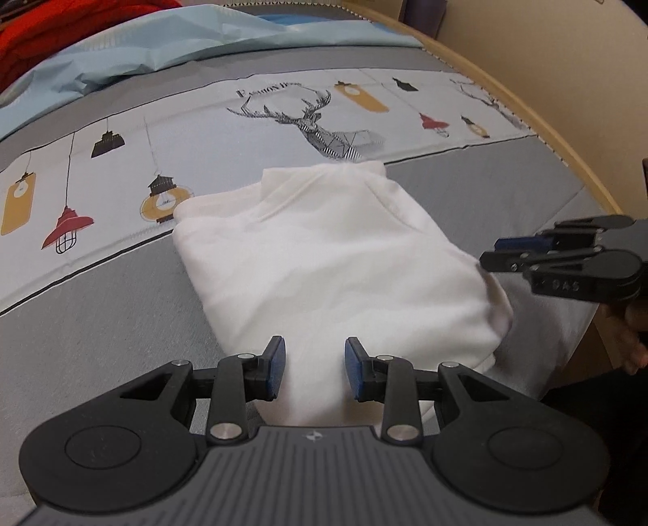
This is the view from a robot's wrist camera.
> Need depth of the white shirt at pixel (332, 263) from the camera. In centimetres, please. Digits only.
22.9
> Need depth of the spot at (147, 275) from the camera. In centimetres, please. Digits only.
25.6
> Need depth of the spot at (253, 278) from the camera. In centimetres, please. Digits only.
21.4
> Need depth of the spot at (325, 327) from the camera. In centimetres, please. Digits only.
19.1
